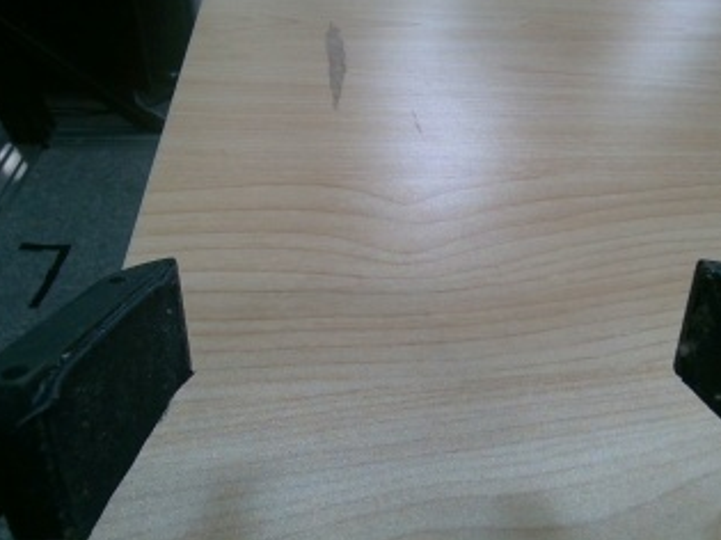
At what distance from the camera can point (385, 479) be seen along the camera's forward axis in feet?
0.44

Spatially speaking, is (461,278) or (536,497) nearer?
(536,497)

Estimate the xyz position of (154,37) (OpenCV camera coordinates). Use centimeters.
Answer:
(-50.7, -57.4, 123.8)

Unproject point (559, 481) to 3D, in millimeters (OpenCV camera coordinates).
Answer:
(55, 58, 134)

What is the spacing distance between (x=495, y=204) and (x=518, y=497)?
119 mm

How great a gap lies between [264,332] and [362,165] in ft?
0.31

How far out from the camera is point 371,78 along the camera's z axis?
27.4 centimetres

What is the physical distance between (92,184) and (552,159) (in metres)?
1.25

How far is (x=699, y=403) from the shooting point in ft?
0.49

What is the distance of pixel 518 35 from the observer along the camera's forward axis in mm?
317

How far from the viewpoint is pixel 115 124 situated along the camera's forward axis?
4.556 ft

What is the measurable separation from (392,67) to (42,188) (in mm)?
1215

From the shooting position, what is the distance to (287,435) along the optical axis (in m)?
0.14

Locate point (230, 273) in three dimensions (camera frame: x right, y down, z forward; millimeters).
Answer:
(-47, 1, 181)

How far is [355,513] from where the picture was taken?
0.13m

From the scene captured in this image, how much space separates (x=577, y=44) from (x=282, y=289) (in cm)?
26.3

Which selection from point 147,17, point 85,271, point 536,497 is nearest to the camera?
point 536,497

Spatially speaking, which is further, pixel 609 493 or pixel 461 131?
pixel 461 131

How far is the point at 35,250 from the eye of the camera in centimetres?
108.3

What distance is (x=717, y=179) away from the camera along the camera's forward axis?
8.80 inches

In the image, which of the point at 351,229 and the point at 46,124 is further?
the point at 46,124

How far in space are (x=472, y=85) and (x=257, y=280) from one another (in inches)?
6.83

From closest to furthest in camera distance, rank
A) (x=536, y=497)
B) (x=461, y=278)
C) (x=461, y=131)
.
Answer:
(x=536, y=497) < (x=461, y=278) < (x=461, y=131)
